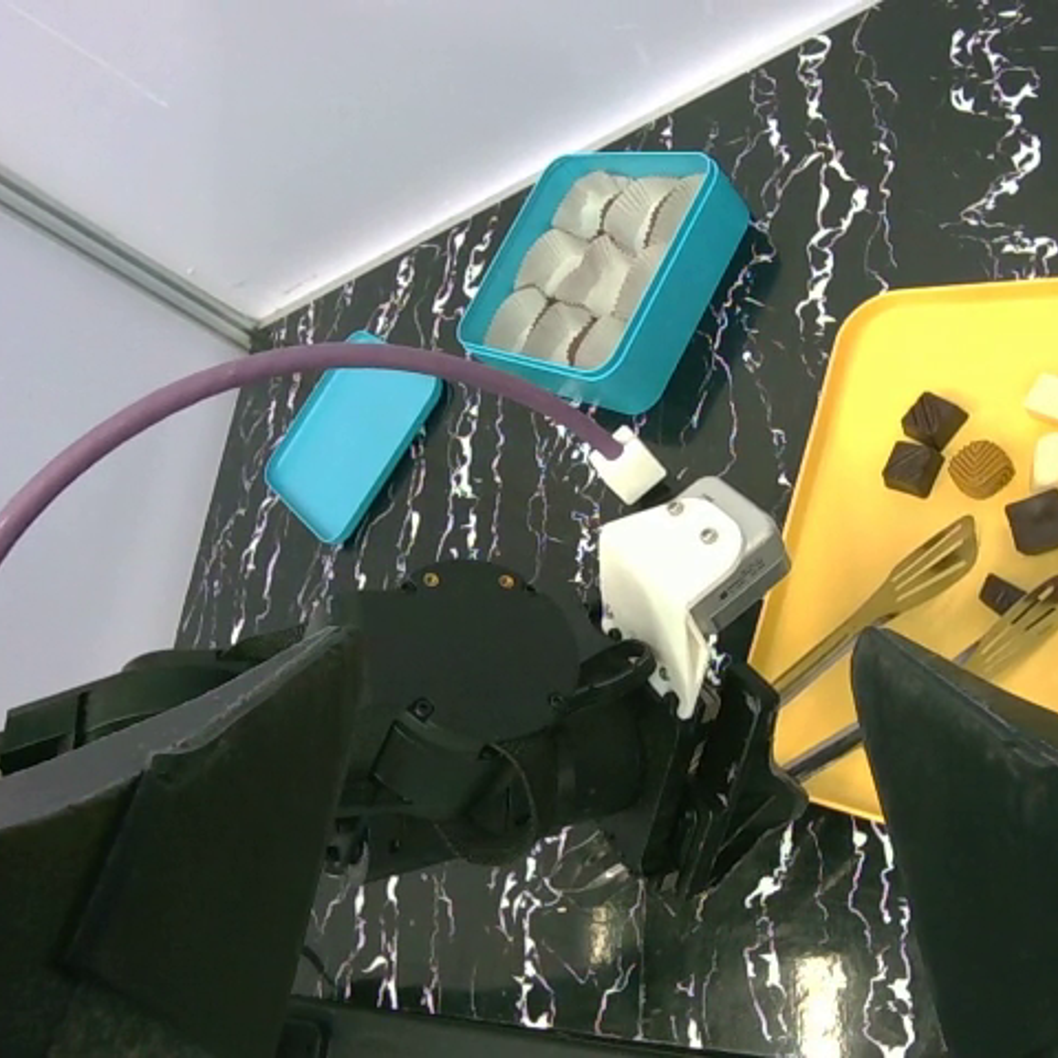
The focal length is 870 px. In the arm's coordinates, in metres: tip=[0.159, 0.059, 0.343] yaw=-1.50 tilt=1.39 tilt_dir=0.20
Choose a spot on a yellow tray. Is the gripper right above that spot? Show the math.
Yellow tray: at (893, 353)
Where the gripper would land: (1029, 853)
Offset right in the picture: about -0.015 m
Offset up in the picture: about 0.289 m
Picture right, in the arm's axes = (cos(yaw), sin(yaw)) = (cos(-1.50), sin(-1.50)) = (0.071, -0.997)
Picture up, in the arm's axes = (-sin(yaw), cos(yaw)) = (0.997, 0.071)
Move = offset right * picture right + offset up * picture up = -0.015 * (0.071, -0.997) + 0.289 * (0.997, 0.071) = (0.287, 0.035) m
New position = tip + move = (0.159, 0.059) + (0.287, 0.035) = (0.446, 0.094) m
Distance to move = sqrt(0.287^2 + 0.035^2) = 0.289 m
Lined up (within 0.02 m)? 0.289 >= 0.02, so no
